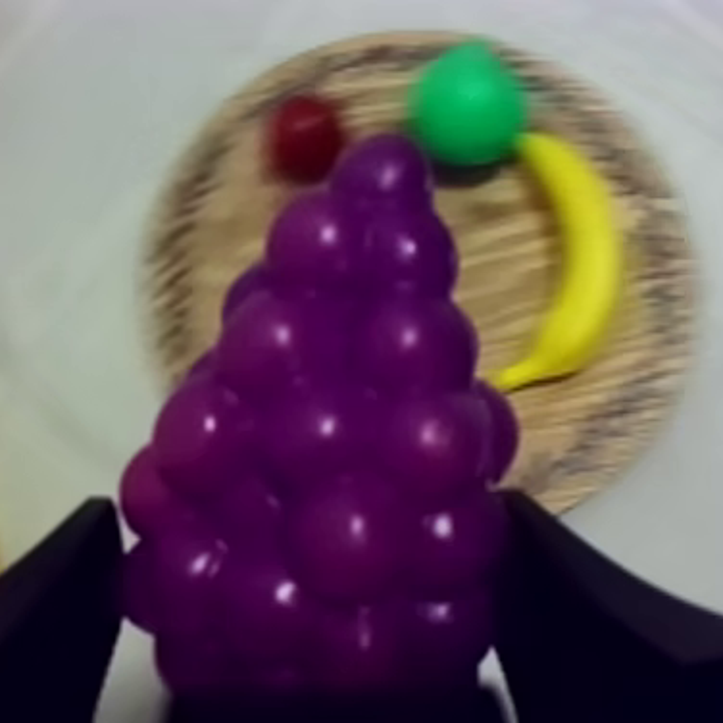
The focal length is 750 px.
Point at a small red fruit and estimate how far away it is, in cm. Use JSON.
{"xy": [304, 129], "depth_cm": 41.6}
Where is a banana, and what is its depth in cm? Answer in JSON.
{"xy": [577, 318], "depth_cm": 36.7}
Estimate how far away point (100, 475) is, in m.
0.433
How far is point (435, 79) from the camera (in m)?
0.392
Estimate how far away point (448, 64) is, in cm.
39.1
